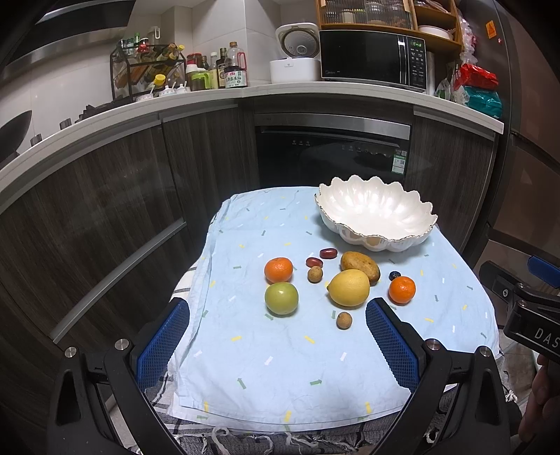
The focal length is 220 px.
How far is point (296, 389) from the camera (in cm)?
20.7
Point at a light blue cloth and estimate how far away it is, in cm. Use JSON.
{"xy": [245, 370], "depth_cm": 23.0}
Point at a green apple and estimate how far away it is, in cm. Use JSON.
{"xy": [280, 296], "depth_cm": 28.2}
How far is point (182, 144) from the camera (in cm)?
56.8
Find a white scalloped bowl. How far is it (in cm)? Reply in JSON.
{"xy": [372, 214], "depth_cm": 50.5}
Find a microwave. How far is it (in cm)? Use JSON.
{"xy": [341, 63], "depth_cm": 62.7}
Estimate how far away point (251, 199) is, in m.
0.600
